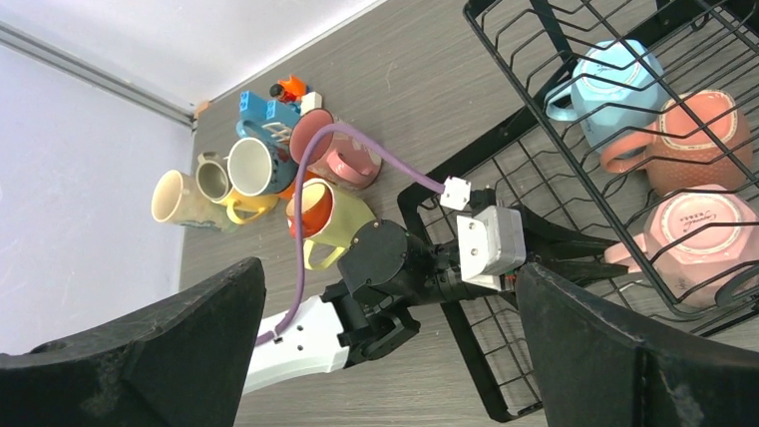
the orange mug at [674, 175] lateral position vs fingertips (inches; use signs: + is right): 9.3
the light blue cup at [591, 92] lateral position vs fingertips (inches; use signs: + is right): 6.8
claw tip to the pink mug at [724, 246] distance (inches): 10.8
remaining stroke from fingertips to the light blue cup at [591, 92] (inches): 9.5
